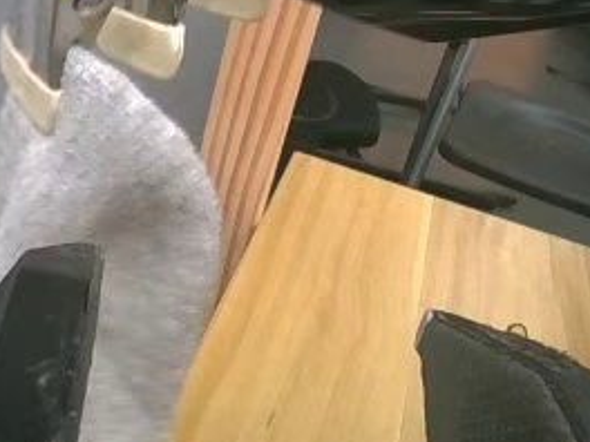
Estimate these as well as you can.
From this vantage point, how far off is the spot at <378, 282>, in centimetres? The estimated depth of the spot at <378, 282> from the camera is 46.9 cm.
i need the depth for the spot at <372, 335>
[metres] The z-distance from the camera to the spot at <372, 335> is 0.432 m.
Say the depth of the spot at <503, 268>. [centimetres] The distance between the lens and the spot at <503, 268> is 48.7 cm.
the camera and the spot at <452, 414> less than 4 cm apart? nope
